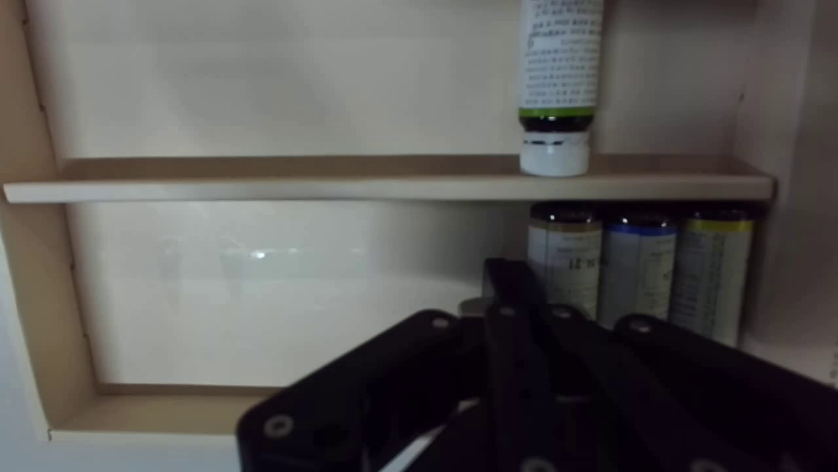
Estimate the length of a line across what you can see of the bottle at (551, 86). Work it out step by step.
True size ≈ 2.3 cm
Edge pixels: (519, 85), (596, 89)
Apparent size = sqrt((596 - 519)^2 + (89 - 85)^2) = 77 px
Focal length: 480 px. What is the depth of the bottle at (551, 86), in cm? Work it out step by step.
Distance = focal length * true size / apparent size = 480 * 2.3 / 77 = 14.3 cm
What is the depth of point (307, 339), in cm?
19.1
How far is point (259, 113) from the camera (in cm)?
16.9
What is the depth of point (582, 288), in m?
0.155
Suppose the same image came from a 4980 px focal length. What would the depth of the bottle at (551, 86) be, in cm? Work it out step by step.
Distance = focal length * true size / apparent size = 4980 * 2.3 / 77 = 148.8 cm
